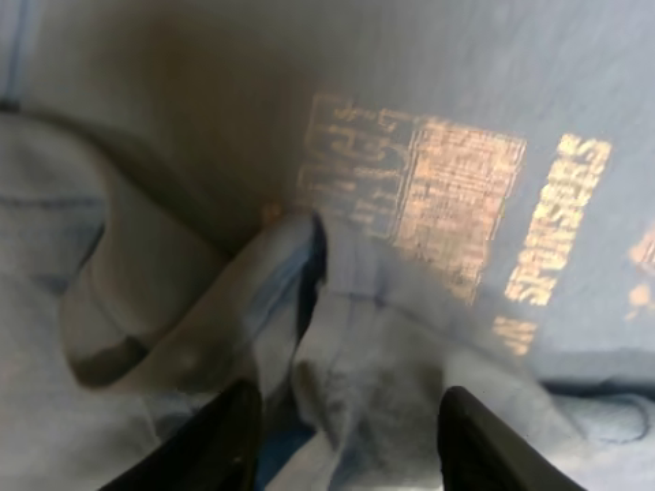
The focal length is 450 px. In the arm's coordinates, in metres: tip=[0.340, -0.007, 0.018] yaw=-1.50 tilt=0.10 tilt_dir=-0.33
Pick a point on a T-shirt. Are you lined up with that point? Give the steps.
T-shirt: at (380, 340)
Where the gripper would land: (348, 387)
Gap right in the picture ~ 0.008 m
Gap up in the picture ~ 0.008 m
Picture right, in the arm's axes = (cos(yaw), sin(yaw)) = (cos(-1.50), sin(-1.50)) = (0.071, -0.997)
Picture up, in the arm's axes = (-sin(yaw), cos(yaw)) = (0.997, 0.071)
Move = gap right * picture right + gap up * picture up = 0.008 * (0.071, -0.997) + 0.008 * (0.997, 0.071) = (0.009, -0.007) m
Goal = tip + move = (0.340, -0.007) + (0.009, -0.007) = (0.349, -0.014) m
Length of the move = sqrt(0.009**2 + (-0.007)**2) = 0.011 m
Lined up (within 0.02 m)? 0.011 < 0.02, so yes
